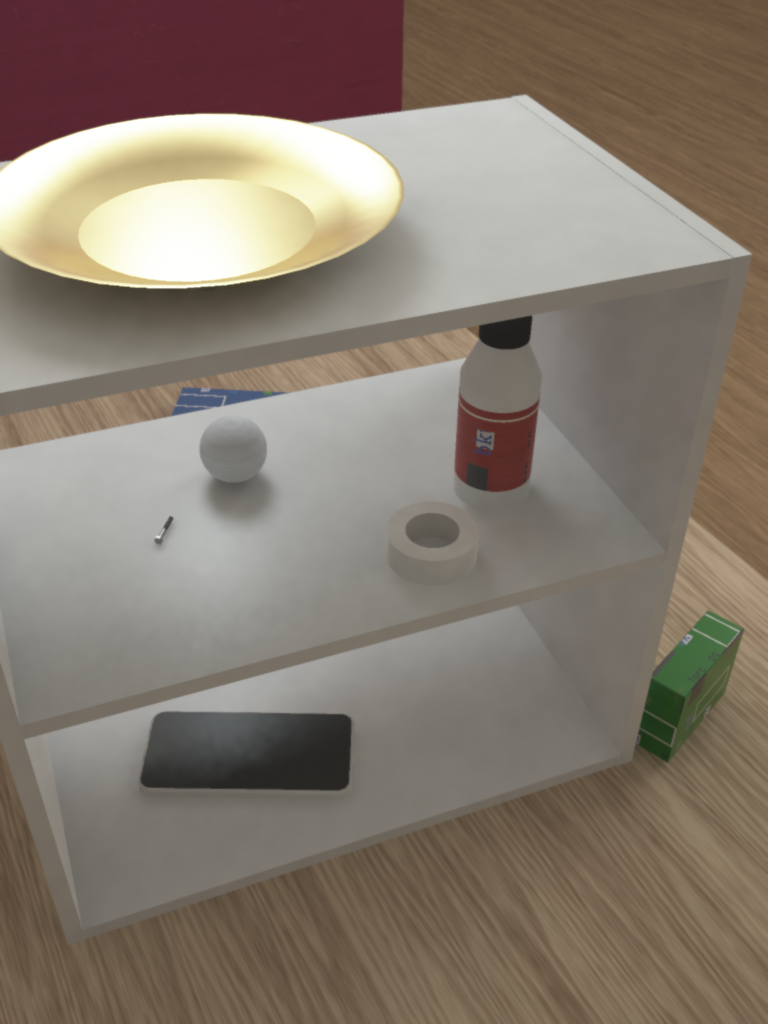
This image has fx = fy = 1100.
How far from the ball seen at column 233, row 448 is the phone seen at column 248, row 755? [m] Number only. 0.23
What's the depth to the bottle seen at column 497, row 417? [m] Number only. 0.64
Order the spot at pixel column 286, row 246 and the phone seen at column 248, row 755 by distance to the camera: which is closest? spot at pixel column 286, row 246
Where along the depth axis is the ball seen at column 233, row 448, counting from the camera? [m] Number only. 0.68
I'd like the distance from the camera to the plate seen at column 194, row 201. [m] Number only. 0.57
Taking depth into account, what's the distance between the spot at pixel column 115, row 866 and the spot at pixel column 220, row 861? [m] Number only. 0.07
